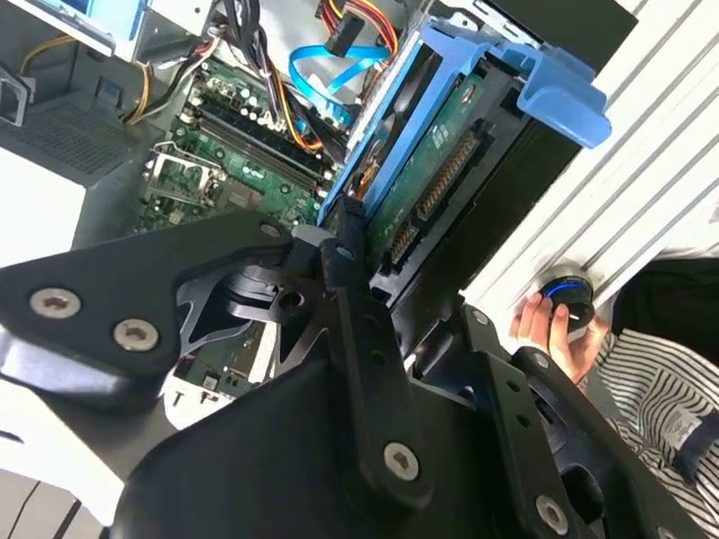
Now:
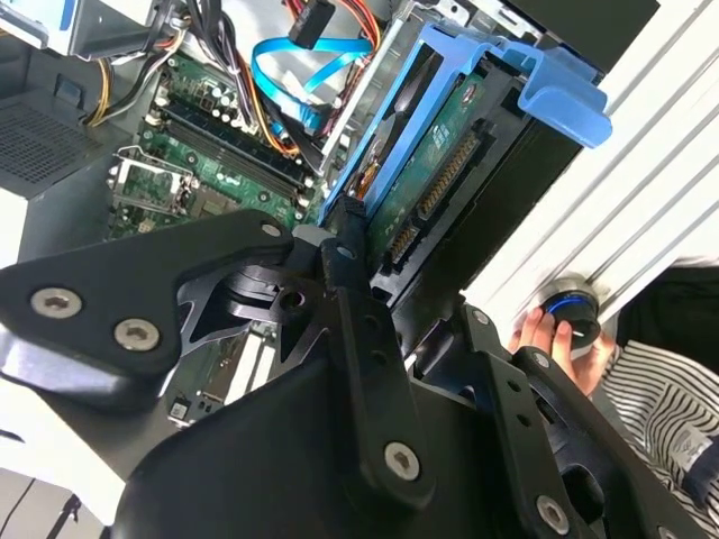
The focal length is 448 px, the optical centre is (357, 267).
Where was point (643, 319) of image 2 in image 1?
[637, 309]
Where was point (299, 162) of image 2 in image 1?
[319, 157]
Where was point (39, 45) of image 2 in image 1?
[109, 53]
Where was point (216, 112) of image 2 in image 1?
[244, 111]
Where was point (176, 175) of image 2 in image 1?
[206, 169]
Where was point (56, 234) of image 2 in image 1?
[101, 221]
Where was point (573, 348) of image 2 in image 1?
[570, 331]
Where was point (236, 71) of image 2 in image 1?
[267, 74]
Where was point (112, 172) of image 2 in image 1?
[149, 166]
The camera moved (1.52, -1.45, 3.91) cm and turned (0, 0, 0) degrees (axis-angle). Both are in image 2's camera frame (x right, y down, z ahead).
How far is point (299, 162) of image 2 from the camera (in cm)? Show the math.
Match in image 1: (319, 157)
Lens distortion: small
Corrected for the turn = (319, 157) rotated by (0, 0, 0) degrees = (319, 157)
Disparity in x = 319 − 299 = 20 px
Pixels from centre = 319 − 357 = -38 px
Depth = (focal length × move right − pixels from centre × move ahead) / disparity = (448 × 1.52 − (-38) × 3.91) / 20 = (680.96 − (-148.58)) / 20 = 829.54 / 20 = 41.5 cm
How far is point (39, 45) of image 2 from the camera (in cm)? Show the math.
Match in image 1: (109, 53)
Lens distortion: small
Corrected for the turn = (109, 53) rotated by (0, 0, 0) degrees = (109, 53)
Disparity in x = 109 − 39 = 70 px
Pixels from centre = 109 − 357 = -248 px
Depth = (focal length × move right − pixels from centre × move ahead) / disparity = (448 × 1.52 − (-248) × 3.91) / 70 = (680.96 − (-969.68)) / 70 = 1650.64 / 70 = 23.6 cm
